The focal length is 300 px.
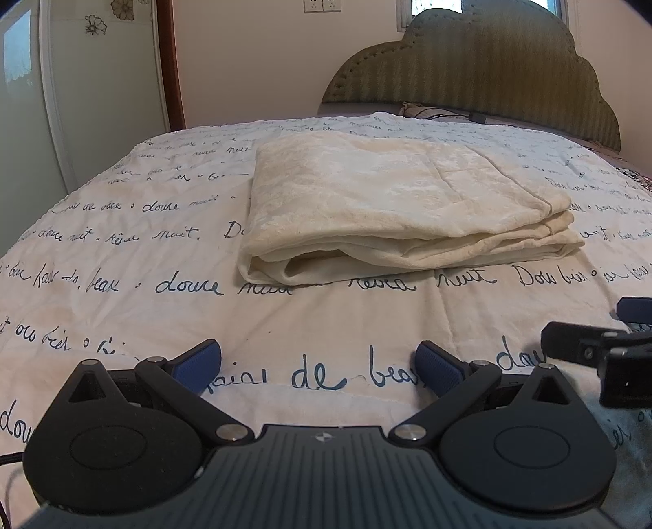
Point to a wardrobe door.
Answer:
(82, 81)

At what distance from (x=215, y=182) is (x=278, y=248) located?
0.655ft

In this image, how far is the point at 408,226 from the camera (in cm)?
16.3

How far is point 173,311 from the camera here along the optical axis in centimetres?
16.0

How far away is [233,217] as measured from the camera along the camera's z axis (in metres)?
0.250

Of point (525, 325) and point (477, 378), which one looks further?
point (525, 325)

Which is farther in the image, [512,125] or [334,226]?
[512,125]

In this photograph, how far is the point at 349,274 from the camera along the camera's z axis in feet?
0.596

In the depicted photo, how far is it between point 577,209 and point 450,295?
27.0cm

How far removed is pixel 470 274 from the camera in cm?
18.4

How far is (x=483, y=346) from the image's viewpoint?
140 mm

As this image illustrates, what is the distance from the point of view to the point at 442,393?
0.334ft

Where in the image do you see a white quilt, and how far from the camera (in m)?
(122,265), 0.198 m

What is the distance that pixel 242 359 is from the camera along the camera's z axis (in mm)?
137

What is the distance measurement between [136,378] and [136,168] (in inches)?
17.57

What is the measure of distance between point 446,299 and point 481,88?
5.151 ft

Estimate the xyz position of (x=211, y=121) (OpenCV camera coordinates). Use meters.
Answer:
(-0.562, -0.778, 1.337)

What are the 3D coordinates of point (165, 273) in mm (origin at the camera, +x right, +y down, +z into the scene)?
(-107, 0, 189)

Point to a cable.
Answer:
(448, 112)

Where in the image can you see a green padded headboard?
(481, 69)

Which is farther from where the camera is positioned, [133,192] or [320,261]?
[133,192]
